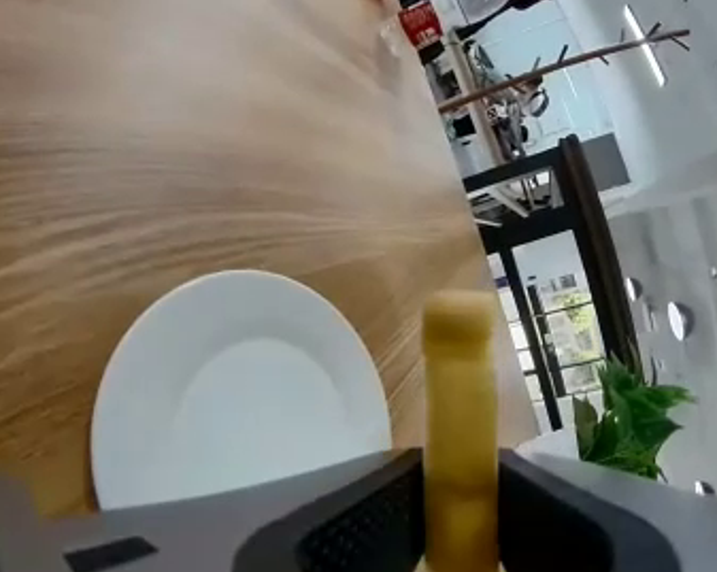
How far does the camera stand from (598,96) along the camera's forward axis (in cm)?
364.0

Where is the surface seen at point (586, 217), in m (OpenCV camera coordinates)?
(0.491, -0.159, 0.584)

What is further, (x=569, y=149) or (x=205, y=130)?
(x=569, y=149)

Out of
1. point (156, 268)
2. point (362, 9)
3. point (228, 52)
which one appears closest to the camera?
point (156, 268)

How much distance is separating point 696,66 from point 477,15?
16.656 feet

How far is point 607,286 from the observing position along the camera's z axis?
57.9 cm

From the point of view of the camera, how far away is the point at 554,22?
12.035 ft

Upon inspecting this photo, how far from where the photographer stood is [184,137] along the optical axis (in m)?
0.156

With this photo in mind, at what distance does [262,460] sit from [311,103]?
25.6cm

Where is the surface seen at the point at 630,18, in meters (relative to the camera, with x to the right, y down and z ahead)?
(3.164, -3.613, 2.452)

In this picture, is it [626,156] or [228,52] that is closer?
[228,52]

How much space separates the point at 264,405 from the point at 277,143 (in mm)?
161

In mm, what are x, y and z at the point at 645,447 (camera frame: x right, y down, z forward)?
(385, 234, 301)

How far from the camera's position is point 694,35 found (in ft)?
6.496

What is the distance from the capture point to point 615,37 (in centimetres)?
320.2

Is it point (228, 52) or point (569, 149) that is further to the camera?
point (569, 149)

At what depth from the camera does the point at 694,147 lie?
281.3 centimetres

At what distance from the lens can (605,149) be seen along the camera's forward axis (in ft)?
12.553

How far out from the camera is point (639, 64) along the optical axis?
3107 millimetres

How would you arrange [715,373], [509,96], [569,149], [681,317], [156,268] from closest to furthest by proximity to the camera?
[156,268]
[569,149]
[509,96]
[681,317]
[715,373]

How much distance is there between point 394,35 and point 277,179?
40.9cm

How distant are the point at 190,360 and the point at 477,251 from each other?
0.533 m

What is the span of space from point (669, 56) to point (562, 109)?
6.140 feet
